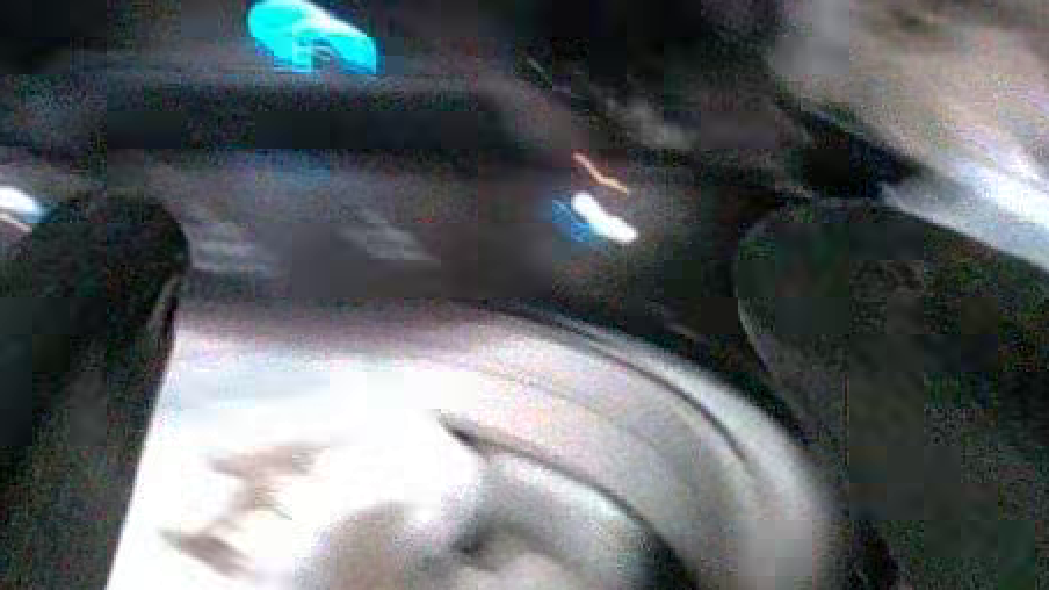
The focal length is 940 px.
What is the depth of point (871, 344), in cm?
7.8
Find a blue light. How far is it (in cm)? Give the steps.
Location: (298, 33)
Endpoints: (248, 32), (367, 36)
Apparent span = sqrt((367 - 248)**2 + (36 - 32)**2) = 119 px
True span ~ 5.7 cm
Distance from the camera = focal length * true span / apparent span = 940 * 5.7 / 119 = 45.0 cm
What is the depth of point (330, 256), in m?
0.47
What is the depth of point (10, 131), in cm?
46.8
